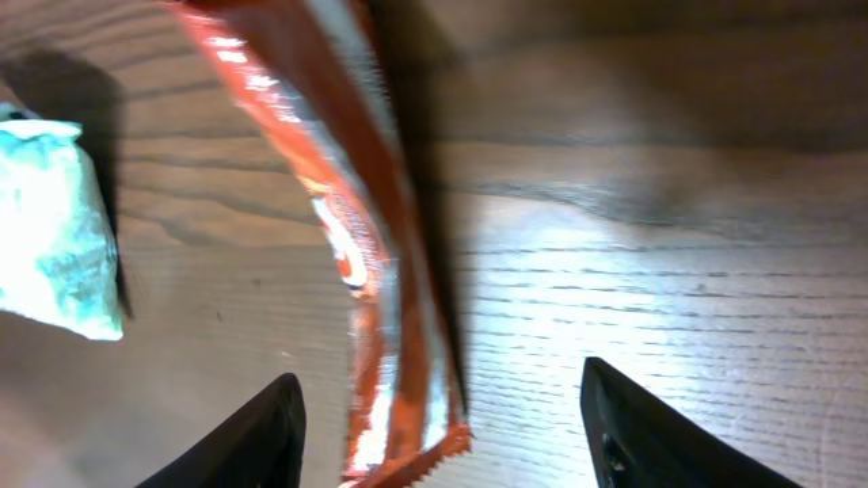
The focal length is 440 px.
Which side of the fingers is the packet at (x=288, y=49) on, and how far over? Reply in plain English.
To be in line with the packet at (x=288, y=49), the fingertips should slide 3.1 centimeters to the left.

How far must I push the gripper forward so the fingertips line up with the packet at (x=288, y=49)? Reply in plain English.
Along the tool axis, the packet at (x=288, y=49) sits beyond the tool tip by 3.3 centimeters.

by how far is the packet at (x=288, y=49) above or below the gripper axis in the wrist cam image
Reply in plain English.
In the wrist camera image, the vertical offset of the packet at (x=288, y=49) from the gripper's pointing line is 7.0 centimeters up.

